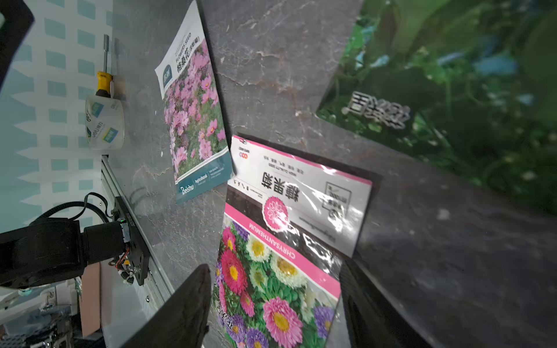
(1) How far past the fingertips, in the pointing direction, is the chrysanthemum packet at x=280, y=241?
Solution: 4.1 cm in the pointing direction.
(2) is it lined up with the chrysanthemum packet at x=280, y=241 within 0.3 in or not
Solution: no
